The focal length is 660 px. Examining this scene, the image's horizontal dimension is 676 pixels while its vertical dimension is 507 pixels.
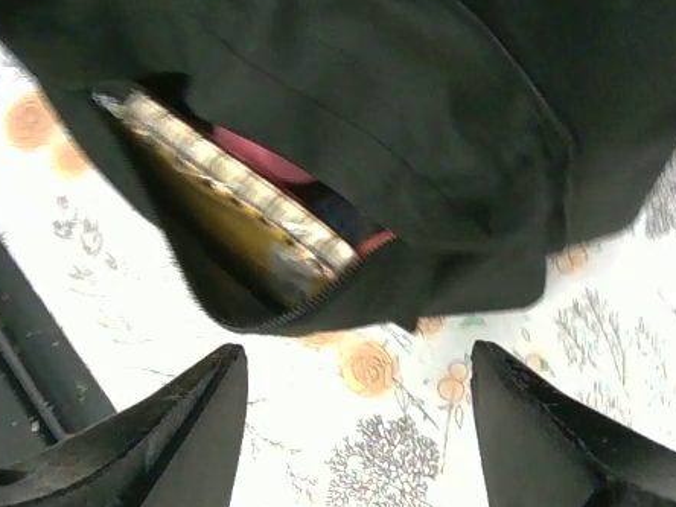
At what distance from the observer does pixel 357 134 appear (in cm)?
18.1

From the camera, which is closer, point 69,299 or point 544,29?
point 544,29

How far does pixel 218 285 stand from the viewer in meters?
0.23

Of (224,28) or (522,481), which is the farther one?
(224,28)

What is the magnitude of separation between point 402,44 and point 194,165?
9.4 centimetres

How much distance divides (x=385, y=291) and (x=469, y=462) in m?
0.13

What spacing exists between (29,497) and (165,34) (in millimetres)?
200

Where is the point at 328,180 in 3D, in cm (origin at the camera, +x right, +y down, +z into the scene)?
(-0.3, -2.1, 19.3)

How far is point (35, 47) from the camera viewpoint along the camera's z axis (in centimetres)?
22.0

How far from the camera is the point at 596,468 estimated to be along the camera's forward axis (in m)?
0.07

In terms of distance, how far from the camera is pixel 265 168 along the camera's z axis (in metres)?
0.24

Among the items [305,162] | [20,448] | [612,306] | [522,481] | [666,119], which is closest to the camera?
[522,481]

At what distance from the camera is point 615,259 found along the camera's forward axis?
319 mm

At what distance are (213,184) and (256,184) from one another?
0.051ft

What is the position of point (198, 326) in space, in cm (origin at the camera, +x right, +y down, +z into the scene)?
(-7.4, 3.9, 35.1)

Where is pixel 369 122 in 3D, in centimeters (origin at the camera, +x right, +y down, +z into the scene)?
(0.9, -3.5, 17.9)

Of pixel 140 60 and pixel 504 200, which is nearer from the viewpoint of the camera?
pixel 504 200

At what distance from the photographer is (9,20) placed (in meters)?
0.22

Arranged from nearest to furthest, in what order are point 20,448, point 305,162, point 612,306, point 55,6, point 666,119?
point 666,119, point 305,162, point 55,6, point 612,306, point 20,448

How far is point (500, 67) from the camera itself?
0.554 ft

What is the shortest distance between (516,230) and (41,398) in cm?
29.4

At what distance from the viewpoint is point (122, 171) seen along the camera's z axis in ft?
0.77

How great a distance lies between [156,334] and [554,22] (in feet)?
0.89
